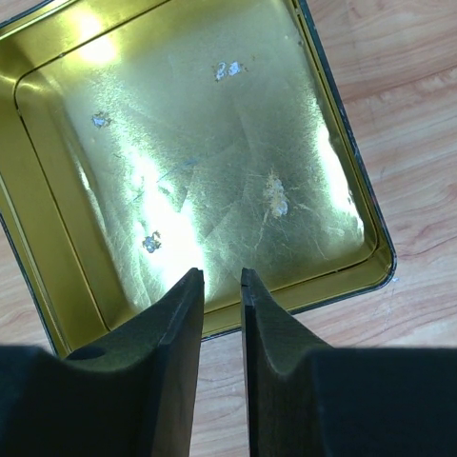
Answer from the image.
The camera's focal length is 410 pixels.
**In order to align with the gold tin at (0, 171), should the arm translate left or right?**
Left.

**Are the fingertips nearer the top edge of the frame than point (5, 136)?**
No.

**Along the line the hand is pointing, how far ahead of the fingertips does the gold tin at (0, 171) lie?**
7.0cm.

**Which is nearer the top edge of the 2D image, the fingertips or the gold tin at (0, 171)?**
The gold tin at (0, 171).

